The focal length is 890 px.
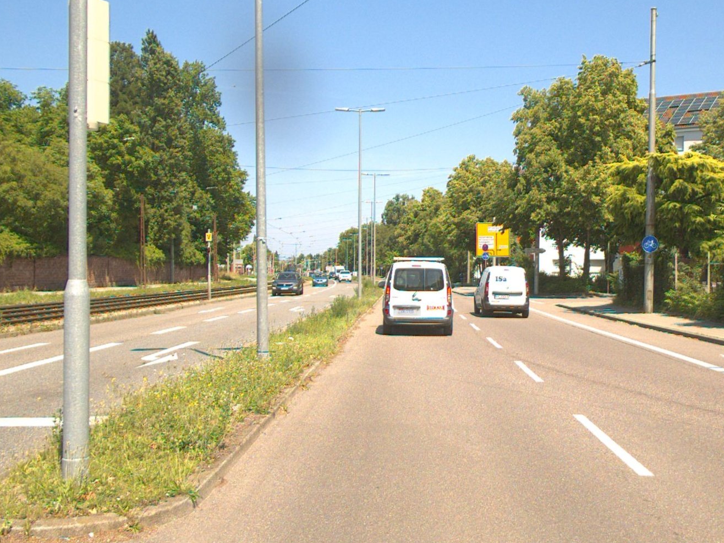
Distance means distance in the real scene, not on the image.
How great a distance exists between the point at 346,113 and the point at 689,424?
34.0 metres

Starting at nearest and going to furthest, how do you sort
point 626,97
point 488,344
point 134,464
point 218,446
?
point 134,464
point 218,446
point 488,344
point 626,97

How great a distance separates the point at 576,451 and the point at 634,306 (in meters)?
29.7

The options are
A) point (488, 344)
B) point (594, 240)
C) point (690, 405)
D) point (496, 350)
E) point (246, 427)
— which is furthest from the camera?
point (594, 240)

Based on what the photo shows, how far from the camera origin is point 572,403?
35.0 feet

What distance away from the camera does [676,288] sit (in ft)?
103

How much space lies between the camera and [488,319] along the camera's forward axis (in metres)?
30.3

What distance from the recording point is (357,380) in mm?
12764

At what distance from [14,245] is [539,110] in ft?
114

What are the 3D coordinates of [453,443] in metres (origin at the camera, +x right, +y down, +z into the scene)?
(0.85, 1.52, 8.21)

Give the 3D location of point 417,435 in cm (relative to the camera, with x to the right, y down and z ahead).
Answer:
(54, 151, 854)

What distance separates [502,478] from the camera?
6741 millimetres

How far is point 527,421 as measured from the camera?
9.26m

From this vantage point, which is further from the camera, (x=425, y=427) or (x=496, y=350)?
(x=496, y=350)

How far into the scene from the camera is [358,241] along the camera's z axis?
4162 centimetres

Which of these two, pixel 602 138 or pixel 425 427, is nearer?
pixel 425 427

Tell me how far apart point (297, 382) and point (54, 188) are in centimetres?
4845

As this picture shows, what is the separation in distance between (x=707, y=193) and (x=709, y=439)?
28281mm

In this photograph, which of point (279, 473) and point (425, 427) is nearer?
point (279, 473)

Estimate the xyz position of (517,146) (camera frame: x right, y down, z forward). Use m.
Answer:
(10.58, -8.13, 59.77)

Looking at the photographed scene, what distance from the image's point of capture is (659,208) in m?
32.2

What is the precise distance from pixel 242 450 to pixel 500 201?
53.1 meters

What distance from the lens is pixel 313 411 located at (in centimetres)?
1004
